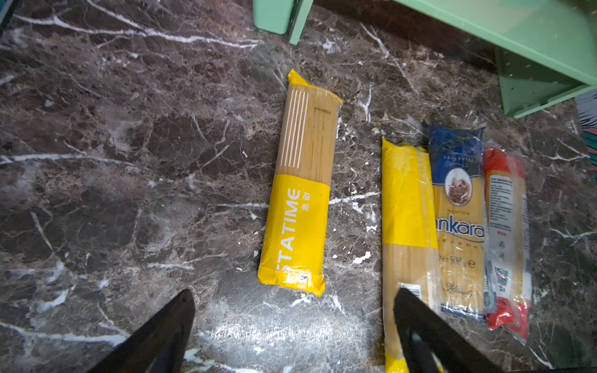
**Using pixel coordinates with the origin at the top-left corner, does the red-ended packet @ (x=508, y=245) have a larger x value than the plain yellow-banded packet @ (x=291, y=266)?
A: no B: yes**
B: yes

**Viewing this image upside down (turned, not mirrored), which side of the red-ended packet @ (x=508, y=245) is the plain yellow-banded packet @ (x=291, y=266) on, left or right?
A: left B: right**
B: right

